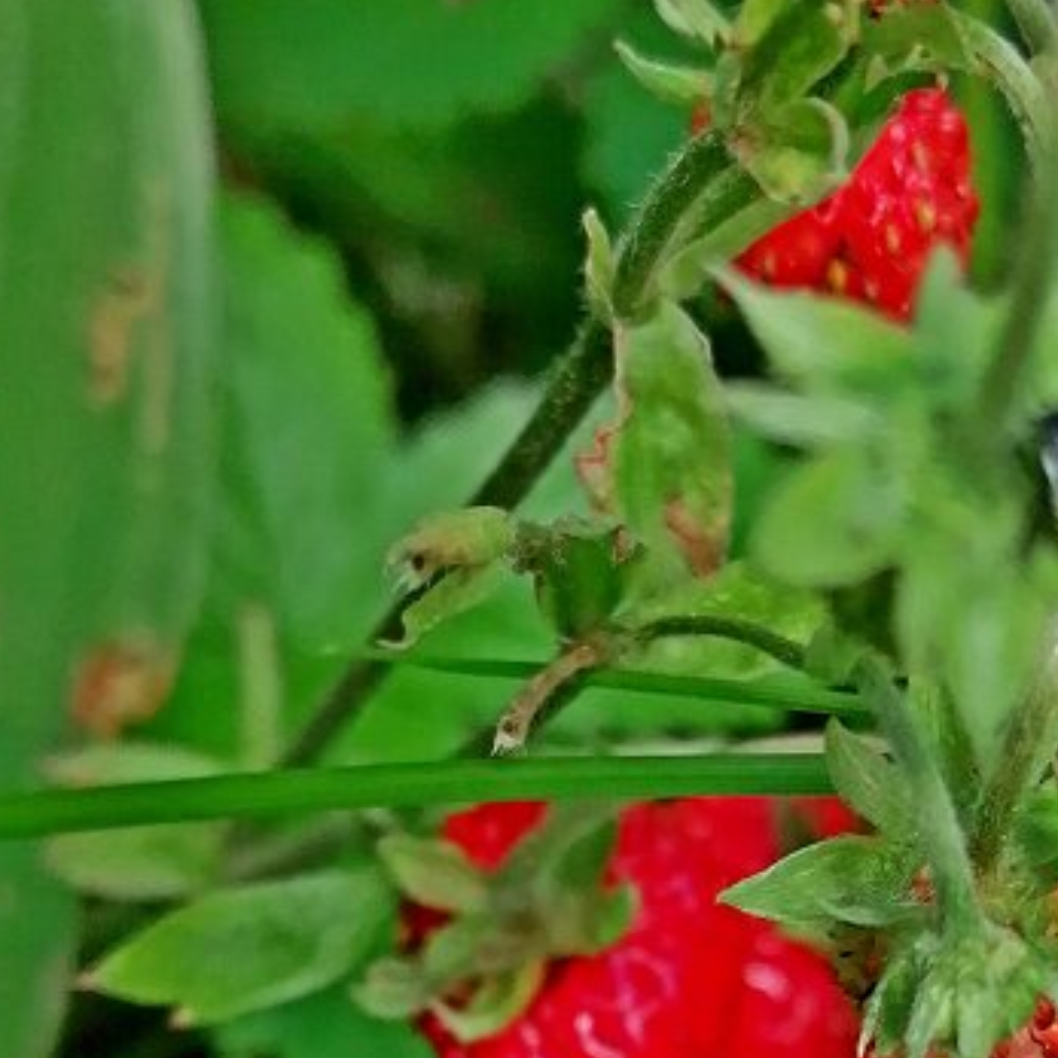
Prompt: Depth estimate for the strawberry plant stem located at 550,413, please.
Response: Close to 10.7 centimetres.

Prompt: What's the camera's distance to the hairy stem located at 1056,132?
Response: It's roughly 8.1 centimetres from the lens.

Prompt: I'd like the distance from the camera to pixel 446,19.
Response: About 15.9 centimetres from the camera.

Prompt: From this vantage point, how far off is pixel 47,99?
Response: Maybe 13.9 centimetres.

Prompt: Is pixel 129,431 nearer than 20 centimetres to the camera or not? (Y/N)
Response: Y

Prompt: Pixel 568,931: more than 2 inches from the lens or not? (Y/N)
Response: Y

